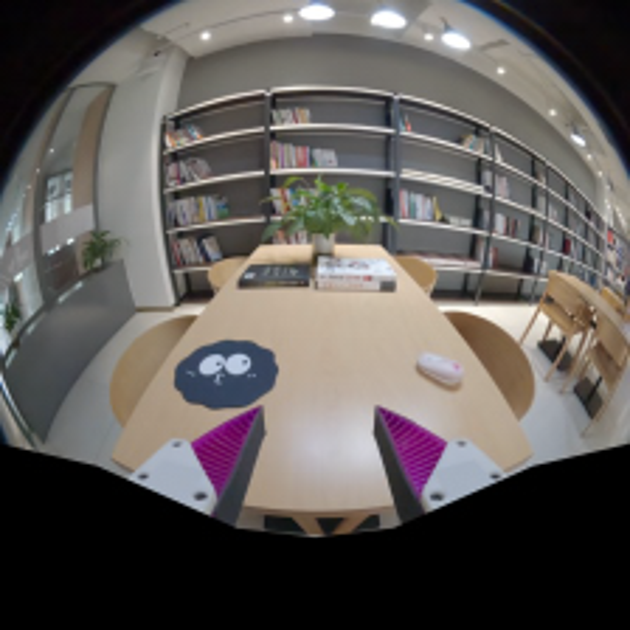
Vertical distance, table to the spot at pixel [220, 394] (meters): 0.00
